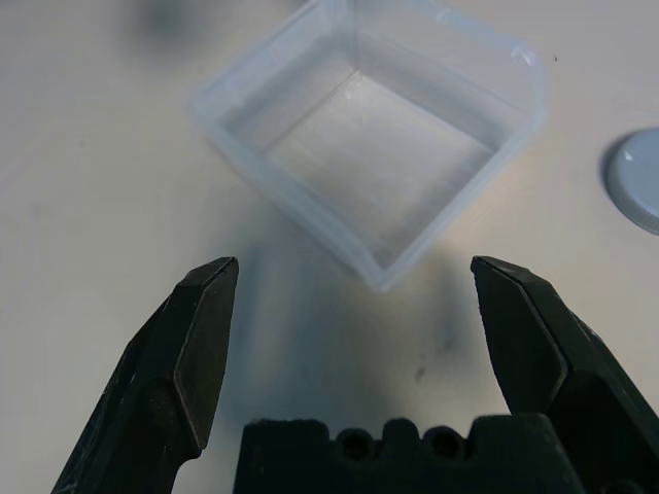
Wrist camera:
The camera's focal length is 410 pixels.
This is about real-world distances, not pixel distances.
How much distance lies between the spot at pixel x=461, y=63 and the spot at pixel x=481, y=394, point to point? 15.6 cm
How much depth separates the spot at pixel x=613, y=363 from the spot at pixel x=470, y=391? 6.8 cm
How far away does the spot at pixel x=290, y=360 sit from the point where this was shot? 16.0 cm
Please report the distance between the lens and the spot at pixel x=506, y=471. 5.7 cm
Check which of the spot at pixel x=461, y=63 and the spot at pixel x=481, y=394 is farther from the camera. the spot at pixel x=461, y=63
